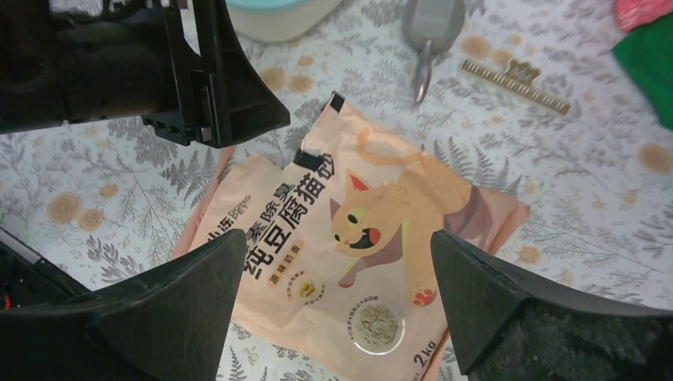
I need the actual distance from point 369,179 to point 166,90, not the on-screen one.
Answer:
216 millimetres
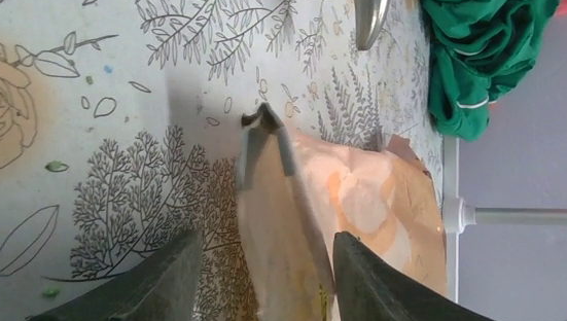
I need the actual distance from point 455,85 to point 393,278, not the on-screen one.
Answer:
536 millimetres
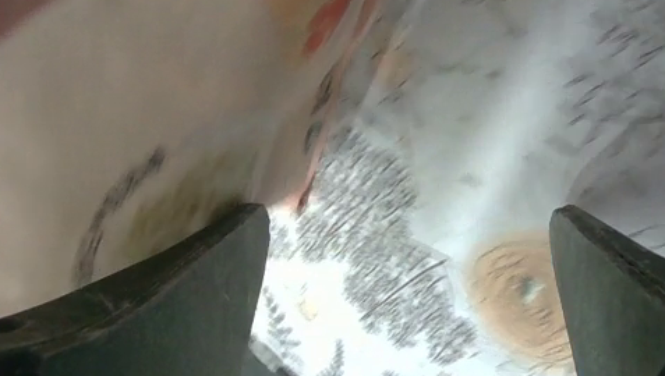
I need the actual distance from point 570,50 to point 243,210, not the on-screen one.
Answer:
84 millimetres
